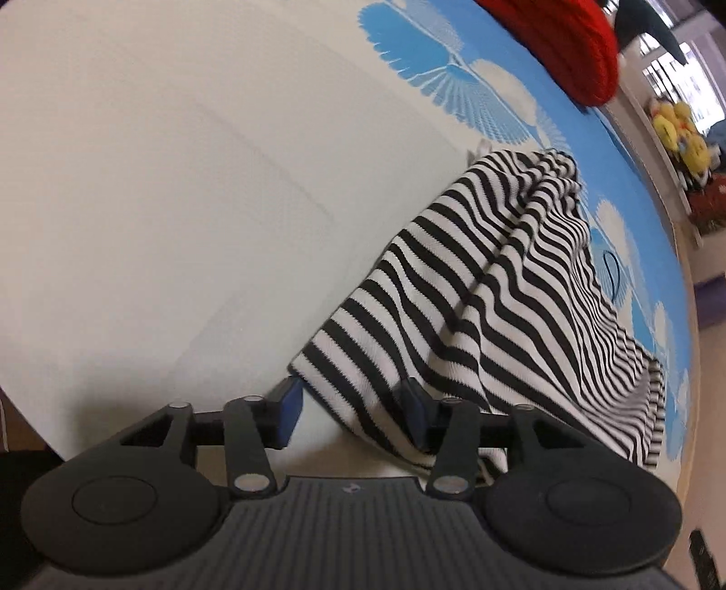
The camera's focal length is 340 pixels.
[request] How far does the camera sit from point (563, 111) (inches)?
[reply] 19.3 in.
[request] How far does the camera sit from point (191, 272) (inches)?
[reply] 5.9 in.
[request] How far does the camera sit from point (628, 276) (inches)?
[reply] 17.8 in.
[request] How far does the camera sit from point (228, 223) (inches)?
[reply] 6.4 in.
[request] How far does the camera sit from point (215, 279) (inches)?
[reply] 6.1 in.
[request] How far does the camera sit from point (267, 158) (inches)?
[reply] 7.2 in.
